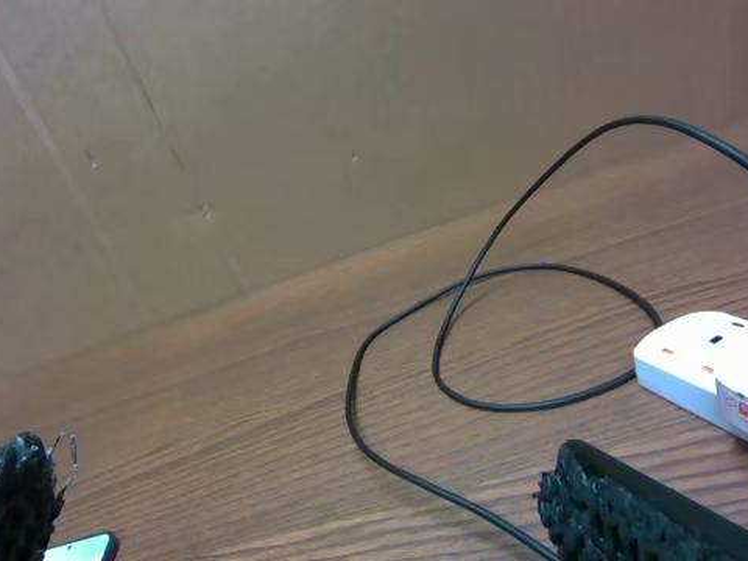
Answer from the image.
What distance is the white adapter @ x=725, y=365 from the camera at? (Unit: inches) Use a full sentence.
From the lens, the white adapter @ x=725, y=365 is about 9.5 in away.
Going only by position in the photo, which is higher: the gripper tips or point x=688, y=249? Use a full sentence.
In the photo, point x=688, y=249 appears higher than the gripper tips.
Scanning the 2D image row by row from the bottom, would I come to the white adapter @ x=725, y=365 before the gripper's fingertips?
No.
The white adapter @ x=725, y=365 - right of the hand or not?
yes
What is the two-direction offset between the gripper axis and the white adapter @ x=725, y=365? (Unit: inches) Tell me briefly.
The gripper should go 7.8 in right and 2.7 in down.
